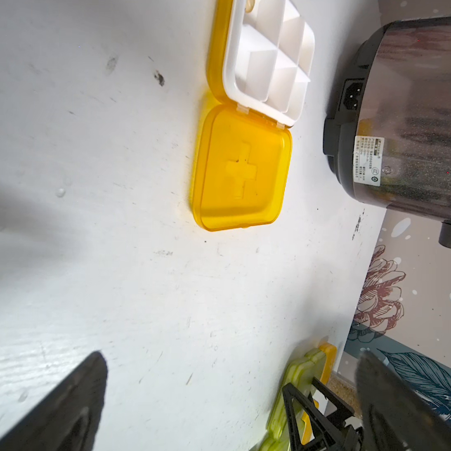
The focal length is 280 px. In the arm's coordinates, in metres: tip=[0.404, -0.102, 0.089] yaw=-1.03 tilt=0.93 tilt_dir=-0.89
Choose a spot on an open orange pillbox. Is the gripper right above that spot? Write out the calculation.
Open orange pillbox: pixel (242, 173)
Spot straight below the gripper: (111, 284)
Gap right in the image: about 0.103 m
Gap up in the image: about 0.032 m
Image right, in the arm's axes = (cos(yaw), sin(yaw)) = (cos(-1.03), sin(-1.03)) = (0.515, -0.857)
Image up, in the arm's axes = (-sin(yaw), cos(yaw)) = (0.857, 0.515)
Move = gap right * image right + gap up * image up = 0.103 * (0.515, -0.857) + 0.032 * (0.857, 0.515) = (0.080, -0.072) m
New position = tip + move = (0.404, -0.102) + (0.080, -0.072) = (0.484, -0.174) m
Length of the move = sqrt(0.080^2 + (-0.072)^2) = 0.108 m
Lined up (within 0.02 m)? 0.108 >= 0.02, so no
